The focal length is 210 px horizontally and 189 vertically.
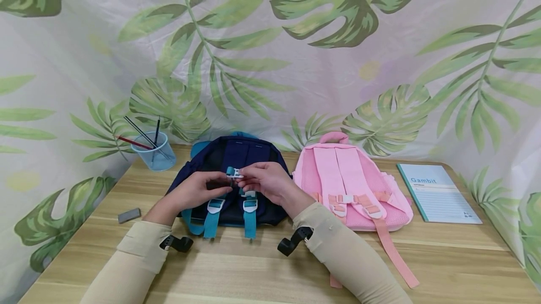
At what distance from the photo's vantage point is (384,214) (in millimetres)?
474

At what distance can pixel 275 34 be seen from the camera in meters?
0.44

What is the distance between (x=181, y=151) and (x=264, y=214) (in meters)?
0.38

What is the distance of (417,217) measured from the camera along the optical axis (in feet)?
1.75

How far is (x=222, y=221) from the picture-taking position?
0.49m

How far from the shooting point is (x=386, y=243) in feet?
1.52

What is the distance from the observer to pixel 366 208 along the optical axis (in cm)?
48.4

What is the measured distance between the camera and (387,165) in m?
0.66

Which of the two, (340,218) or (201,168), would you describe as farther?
(201,168)

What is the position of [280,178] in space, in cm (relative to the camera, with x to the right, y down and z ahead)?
(0.1, 5.6, 39.9)

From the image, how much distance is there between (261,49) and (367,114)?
1.171ft

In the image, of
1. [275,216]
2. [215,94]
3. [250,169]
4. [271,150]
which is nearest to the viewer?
[250,169]

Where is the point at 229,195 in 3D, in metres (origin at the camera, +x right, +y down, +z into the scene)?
(-0.125, 0.119, 0.501)

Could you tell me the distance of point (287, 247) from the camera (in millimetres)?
368

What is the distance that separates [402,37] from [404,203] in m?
0.41

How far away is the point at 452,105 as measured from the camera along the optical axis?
0.53 meters

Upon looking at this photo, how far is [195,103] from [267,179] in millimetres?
317

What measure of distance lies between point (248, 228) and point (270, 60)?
0.43 m

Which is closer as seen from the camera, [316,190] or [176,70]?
[176,70]

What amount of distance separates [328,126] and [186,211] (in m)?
0.47

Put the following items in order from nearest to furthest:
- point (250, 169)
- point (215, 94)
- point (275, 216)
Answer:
1. point (250, 169)
2. point (275, 216)
3. point (215, 94)

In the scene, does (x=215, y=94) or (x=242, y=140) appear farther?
(x=242, y=140)

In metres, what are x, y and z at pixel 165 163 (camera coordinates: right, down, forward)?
(-0.346, 0.038, 0.622)
